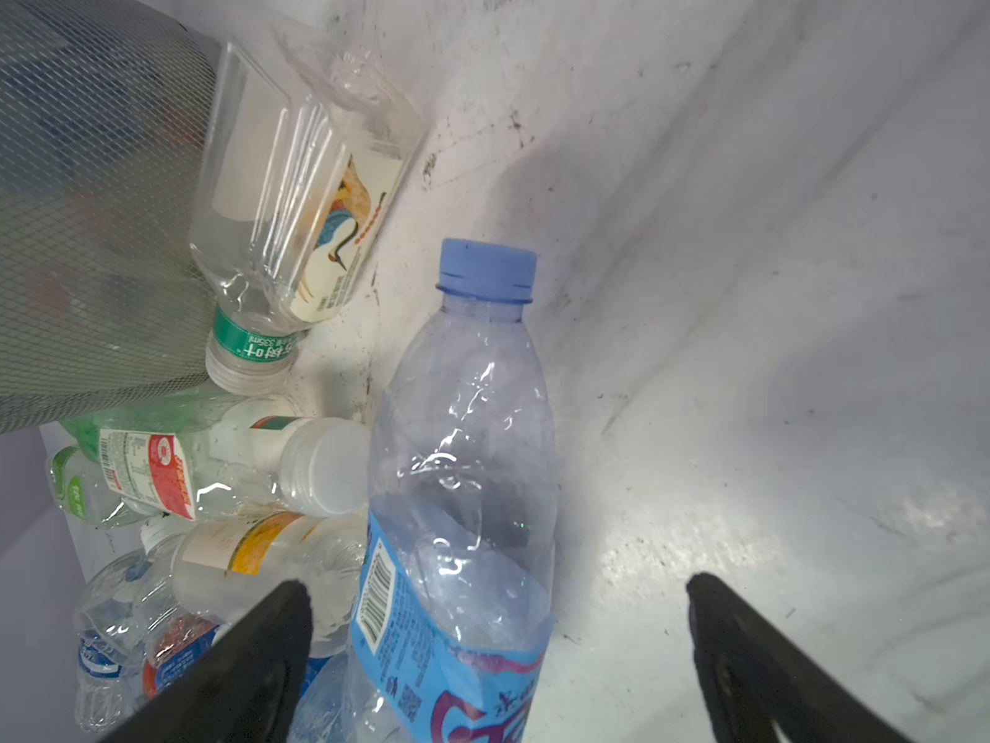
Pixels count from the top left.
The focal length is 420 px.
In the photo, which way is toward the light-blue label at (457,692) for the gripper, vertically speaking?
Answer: down
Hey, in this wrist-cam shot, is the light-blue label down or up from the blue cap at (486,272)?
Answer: down
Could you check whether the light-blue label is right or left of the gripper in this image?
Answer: left
